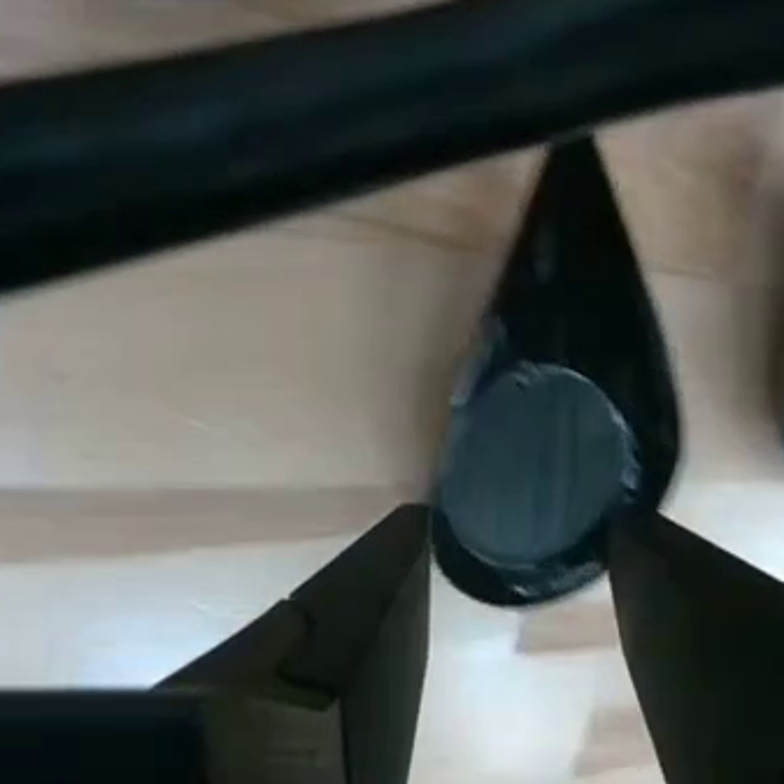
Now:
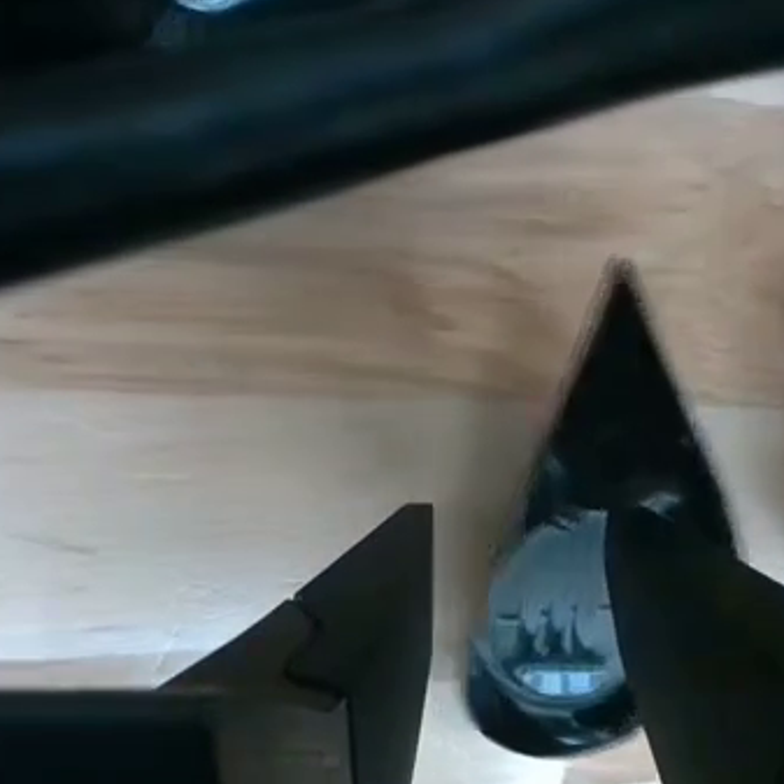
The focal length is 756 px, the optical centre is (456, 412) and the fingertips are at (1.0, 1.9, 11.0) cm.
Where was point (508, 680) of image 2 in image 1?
[467, 532]
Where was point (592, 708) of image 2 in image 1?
[545, 552]
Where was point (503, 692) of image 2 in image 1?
[462, 543]
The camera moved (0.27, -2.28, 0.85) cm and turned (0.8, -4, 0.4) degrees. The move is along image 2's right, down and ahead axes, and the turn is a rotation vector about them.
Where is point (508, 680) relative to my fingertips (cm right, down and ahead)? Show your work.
Same point in image 1: (467, 532)
Lens distortion: small
With the camera's turn undone = (467, 532) rotated by (-0.8, 4, -0.4) degrees = (521, 543)
Parallax in y = 543 - 680 = -137 px
Pixels from centre = 543 - 412 = 131 px
Depth = (focal length · move down - pixels from centre · move ahead) / parallax = (756 · (-2.28) - 131 · 0.85) / (-137) = (-1723.68 - 111.35) / (-137) = -1835.03 / (-137) = 13.4 cm
Right of the camera = (x - centre x) · depth / focal length = (508 - 456) · 13.4 / 756 = 0.9 cm
Down from the camera = (y - centre y) · depth / focal length = (680 - 412) · 13.4 / 756 = 4.8 cm
From the fingertips = (right, down, depth) - fingertips = (0.9, 4.8, 13.4) - (1.0, 1.9, 11.0) = (-0.1, 2.9, 2.4) cm
Between the fingers? no
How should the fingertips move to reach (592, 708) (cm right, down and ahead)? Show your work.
Same point in image 1: (545, 552)
Lens distortion: small
With the camera's turn undone = (545, 552) rotated by (-0.8, 4, -0.4) degrees = (600, 564)
Parallax in y = 564 - 708 = -144 px
Pixels from centre = 564 - 412 = 152 px
Depth = (focal length · move down - pixels from centre · move ahead) / parallax = (756 · (-2.28) - 152 · 0.85) / (-144) = (-1723.68 - 129.2) / (-144) = -1852.88 / (-144) = 12.9 cm
Right of the camera = (x - centre x) · depth / focal length = (592 - 456) · 12.9 / 756 = 2.3 cm
Down from the camera = (y - centre y) · depth / focal length = (708 - 412) · 12.9 / 756 = 5.1 cm
From the fingertips = (right, down, depth) - fingertips = (2.3, 5.1, 12.9) - (1.0, 1.9, 11.0) = (1.3, 3.2, 1.9) cm
Between the fingers? no
